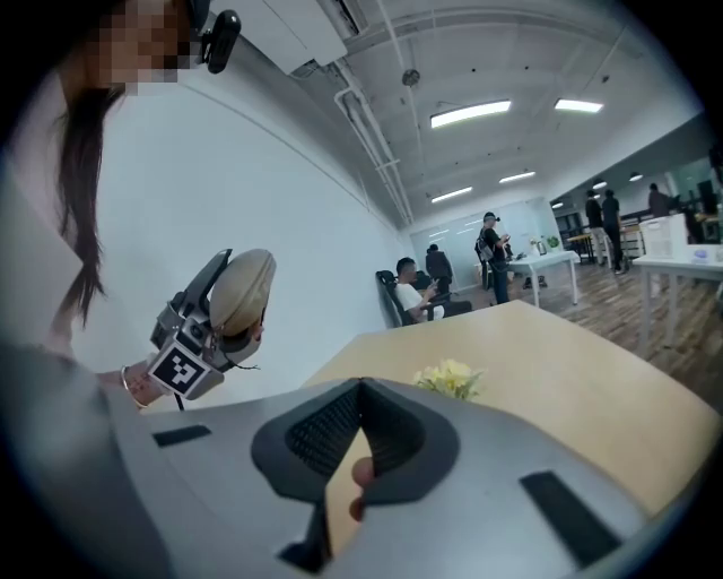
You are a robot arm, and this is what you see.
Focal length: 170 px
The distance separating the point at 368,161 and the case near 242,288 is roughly 377.8 cm.
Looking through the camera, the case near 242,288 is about 18.0 cm away.
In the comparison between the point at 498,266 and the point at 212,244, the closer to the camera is the point at 212,244.
